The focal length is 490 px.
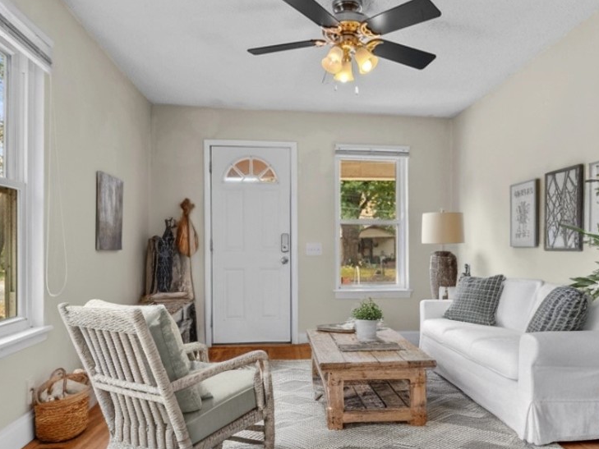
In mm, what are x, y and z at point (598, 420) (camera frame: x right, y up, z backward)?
(1614, -1059, -2479)

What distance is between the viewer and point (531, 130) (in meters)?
3.81

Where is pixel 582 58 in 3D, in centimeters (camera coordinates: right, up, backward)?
(189, 111, -316)

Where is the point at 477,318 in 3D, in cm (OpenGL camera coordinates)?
(140, -74, -370)

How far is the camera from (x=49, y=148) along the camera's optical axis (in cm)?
292

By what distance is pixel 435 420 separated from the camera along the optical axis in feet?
9.40

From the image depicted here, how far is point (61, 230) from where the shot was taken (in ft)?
9.95

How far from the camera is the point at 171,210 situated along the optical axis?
205 inches

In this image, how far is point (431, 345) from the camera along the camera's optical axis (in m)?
3.90

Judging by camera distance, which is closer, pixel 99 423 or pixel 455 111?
pixel 99 423

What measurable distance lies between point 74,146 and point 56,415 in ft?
5.40

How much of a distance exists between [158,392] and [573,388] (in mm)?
2089

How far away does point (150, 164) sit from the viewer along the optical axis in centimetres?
522

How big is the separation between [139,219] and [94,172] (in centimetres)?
129

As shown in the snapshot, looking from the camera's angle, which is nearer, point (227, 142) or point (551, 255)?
point (551, 255)

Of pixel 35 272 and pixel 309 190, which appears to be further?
pixel 309 190

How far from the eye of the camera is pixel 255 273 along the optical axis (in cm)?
526

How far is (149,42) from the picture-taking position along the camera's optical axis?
12.0 feet

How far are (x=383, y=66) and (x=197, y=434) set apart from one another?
3152 mm

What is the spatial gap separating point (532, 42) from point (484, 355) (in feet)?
7.48

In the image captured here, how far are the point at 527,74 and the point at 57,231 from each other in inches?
143

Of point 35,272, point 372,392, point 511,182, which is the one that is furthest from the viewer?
point 511,182

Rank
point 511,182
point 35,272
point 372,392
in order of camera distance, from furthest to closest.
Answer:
point 511,182, point 372,392, point 35,272
